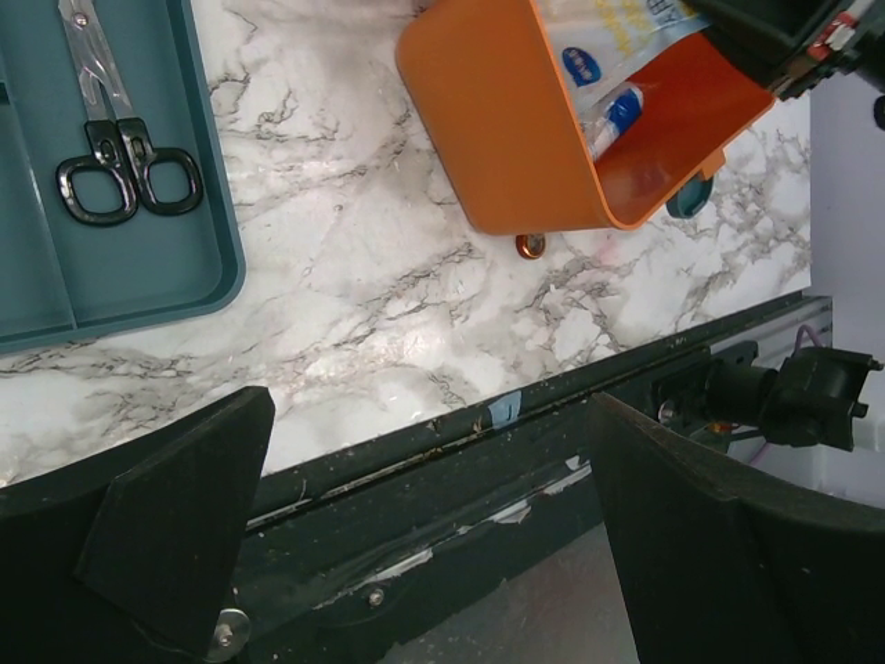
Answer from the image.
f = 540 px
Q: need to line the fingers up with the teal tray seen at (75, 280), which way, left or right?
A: The answer is left.
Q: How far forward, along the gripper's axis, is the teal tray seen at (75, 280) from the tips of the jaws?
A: 4.1 in along the approach axis.
